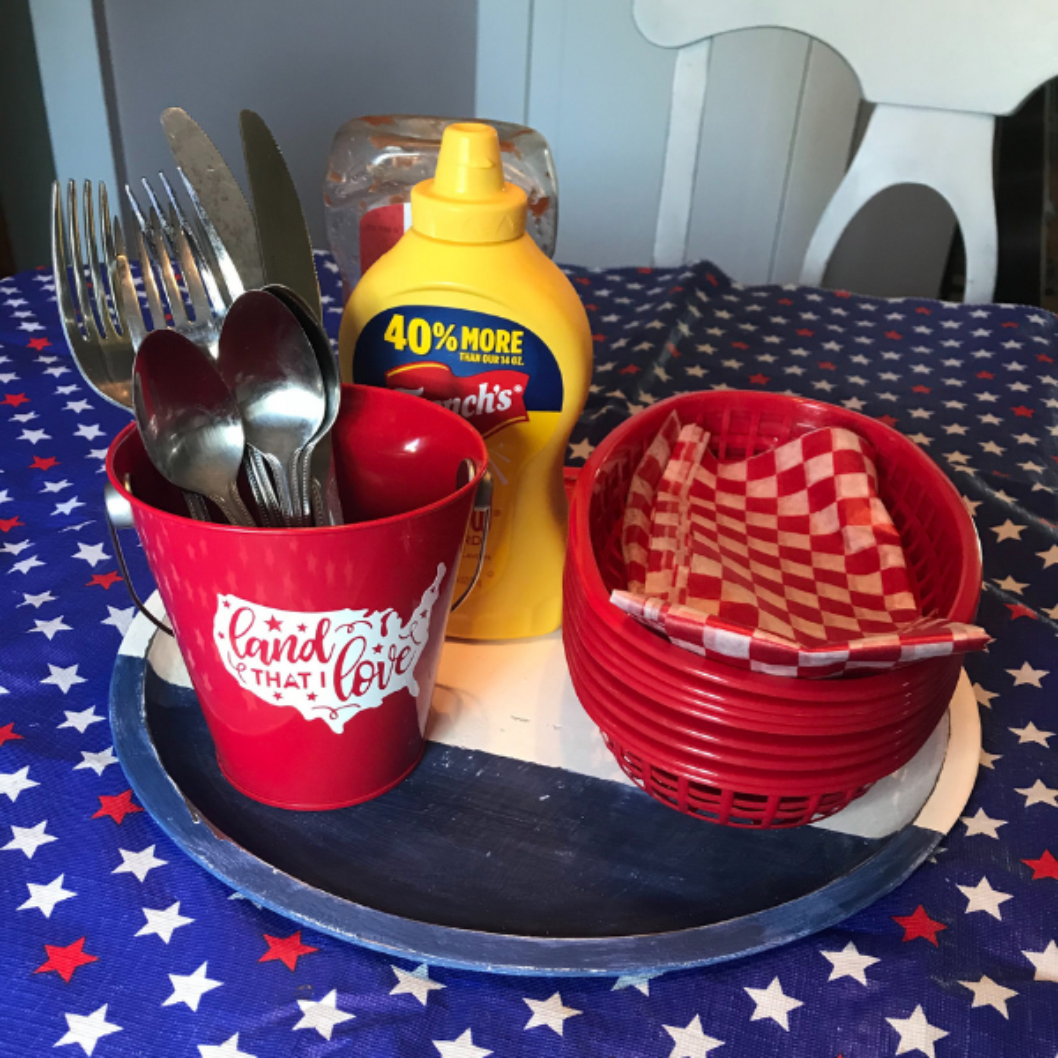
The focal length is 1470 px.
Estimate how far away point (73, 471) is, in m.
0.754
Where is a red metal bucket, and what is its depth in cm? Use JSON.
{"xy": [318, 605], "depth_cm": 48.2}
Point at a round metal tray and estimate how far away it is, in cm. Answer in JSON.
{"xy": [526, 833], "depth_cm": 53.6}
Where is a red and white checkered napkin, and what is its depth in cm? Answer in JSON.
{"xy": [774, 558], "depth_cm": 60.6}
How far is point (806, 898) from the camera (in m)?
0.509
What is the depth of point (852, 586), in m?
0.587
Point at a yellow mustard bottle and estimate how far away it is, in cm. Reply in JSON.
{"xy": [484, 369], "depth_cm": 57.2}
